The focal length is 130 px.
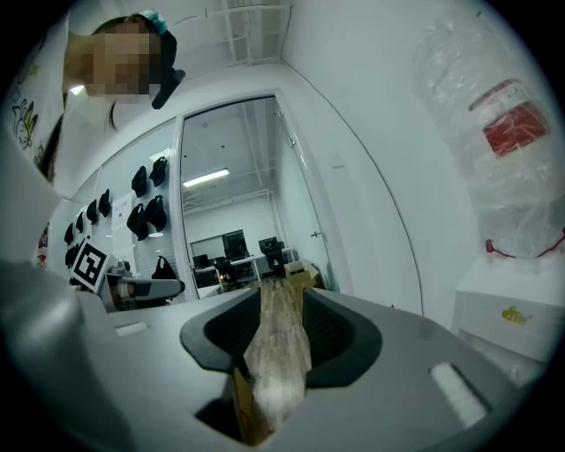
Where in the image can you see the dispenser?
(513,309)

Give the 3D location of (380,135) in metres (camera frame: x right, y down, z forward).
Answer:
(0.463, -0.417, 0.484)

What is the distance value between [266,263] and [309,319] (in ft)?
12.648

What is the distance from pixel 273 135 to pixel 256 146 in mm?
473

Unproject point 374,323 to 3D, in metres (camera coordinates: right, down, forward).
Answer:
(0.047, 0.051, 0.050)

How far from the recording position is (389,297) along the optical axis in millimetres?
624

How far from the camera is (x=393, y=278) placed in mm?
596

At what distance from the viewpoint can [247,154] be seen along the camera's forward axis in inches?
119.93

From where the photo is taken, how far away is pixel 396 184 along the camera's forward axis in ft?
1.606

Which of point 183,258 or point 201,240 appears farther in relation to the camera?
point 201,240

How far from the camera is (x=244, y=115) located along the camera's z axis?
6.803ft

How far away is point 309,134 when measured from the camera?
0.853m

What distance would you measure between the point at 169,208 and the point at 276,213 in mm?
3334

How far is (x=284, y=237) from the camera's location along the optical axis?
12.882 feet

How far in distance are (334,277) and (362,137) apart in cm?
83.3

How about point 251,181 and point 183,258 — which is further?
point 251,181

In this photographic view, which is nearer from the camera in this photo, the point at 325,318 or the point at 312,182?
the point at 325,318

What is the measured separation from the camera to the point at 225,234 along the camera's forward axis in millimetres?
3802
